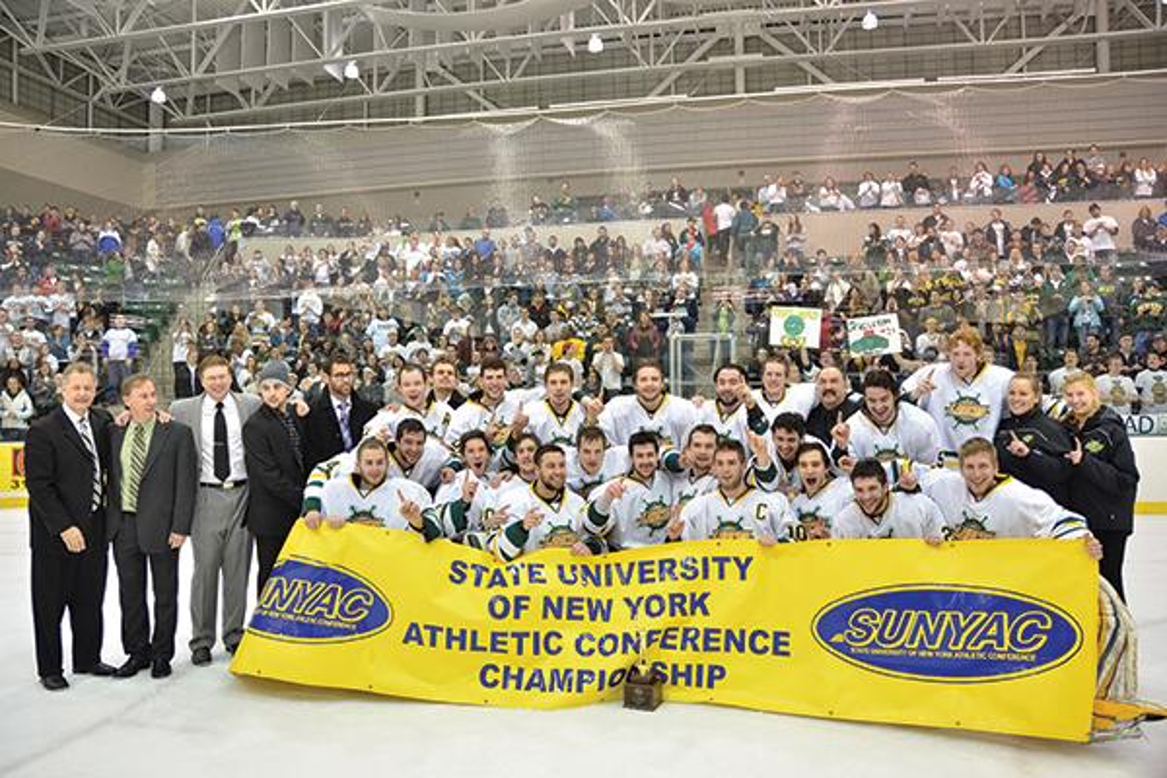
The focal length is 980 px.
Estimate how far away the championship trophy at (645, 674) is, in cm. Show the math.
Endpoints: (644, 636), (644, 711)
Physical size: about 29.3 cm
Apparent size = 711 - 636 = 75 px
Distance from the camera = focal length * physical size / apparent size = 980 * 29.3 / 75 = 382.9 cm
